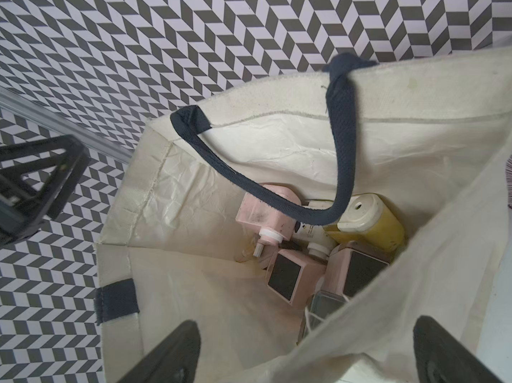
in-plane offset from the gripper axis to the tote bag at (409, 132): Right 3.0 inches; up 2.1 inches.
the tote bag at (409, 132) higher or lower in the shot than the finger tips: Higher.
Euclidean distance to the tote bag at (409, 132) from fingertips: 4.8 inches.
